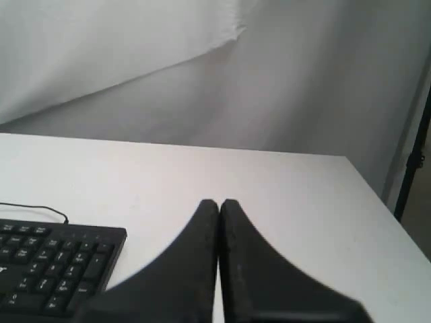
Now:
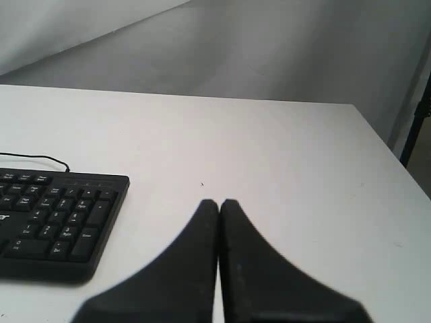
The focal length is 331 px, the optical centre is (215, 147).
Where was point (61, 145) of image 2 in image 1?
[61, 195]
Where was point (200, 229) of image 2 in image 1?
on the gripper
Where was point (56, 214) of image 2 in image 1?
[53, 267]
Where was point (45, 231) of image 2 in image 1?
[41, 285]
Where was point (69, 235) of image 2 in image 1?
[65, 290]
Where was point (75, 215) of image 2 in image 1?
[71, 269]
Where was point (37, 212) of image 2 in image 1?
[34, 265]
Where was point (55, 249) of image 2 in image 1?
[51, 304]
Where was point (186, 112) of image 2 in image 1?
[184, 162]
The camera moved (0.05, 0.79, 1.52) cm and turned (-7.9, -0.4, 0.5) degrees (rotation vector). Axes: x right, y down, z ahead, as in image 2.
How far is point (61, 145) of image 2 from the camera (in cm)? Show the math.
Same point in image 1: (61, 195)
Lens distortion: small
Corrected for the turn = (61, 195) rotated by (7.9, 0.4, -0.5) degrees = (66, 150)
Disparity in x = 66 - 61 = 5 px, too small to triangulate
Estimated depth ≈ 49.5 cm
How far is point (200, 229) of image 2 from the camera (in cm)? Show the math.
Same point in image 1: it moves with the camera, so can't triangulate
Estimated depth ≈ 9.2 cm
